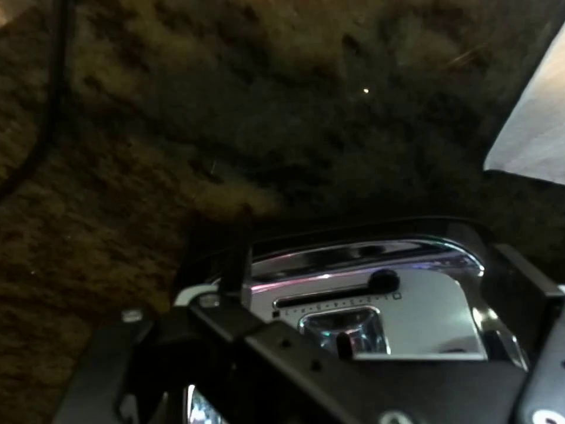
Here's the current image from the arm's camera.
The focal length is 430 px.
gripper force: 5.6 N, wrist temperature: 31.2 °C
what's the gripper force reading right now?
5.6 N
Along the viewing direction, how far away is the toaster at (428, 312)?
Estimated at 18.0 cm.
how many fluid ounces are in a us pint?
16 fluid ounces
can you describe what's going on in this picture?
a shiny appliance with a slider on its panel sits on a mottled stone-looking surface, partly hidden behind dark gripper parts at the bottom. there's a dark cord on the left and the corner of something pale poking in on the right.
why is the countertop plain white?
it isn't plain white, it's a mottled mix of brown and dark tones.
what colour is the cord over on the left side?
the cord is black.
